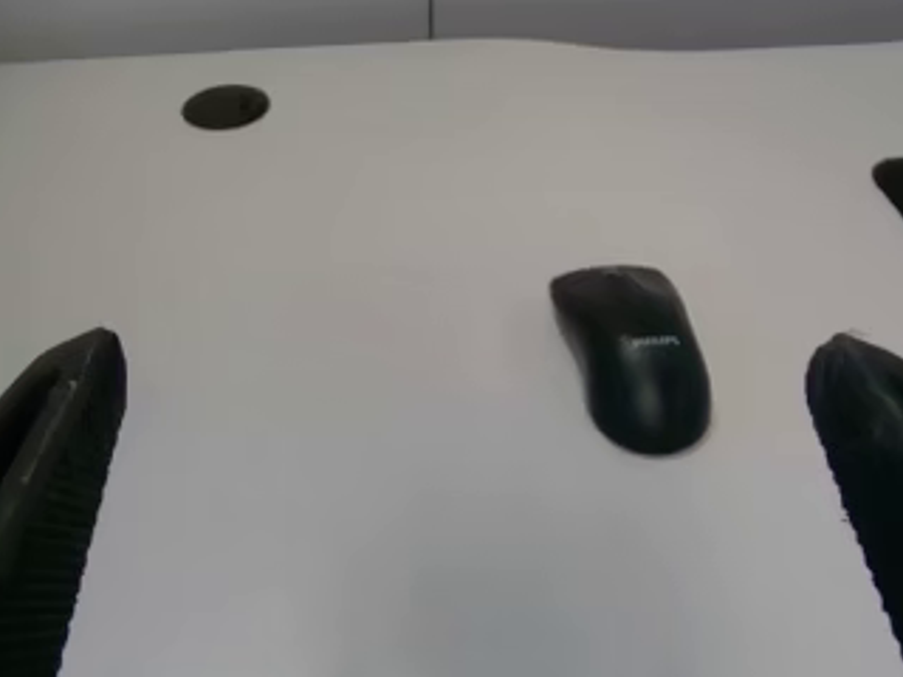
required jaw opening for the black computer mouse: 50 mm
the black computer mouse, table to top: 34 mm
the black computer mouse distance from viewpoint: 405 mm
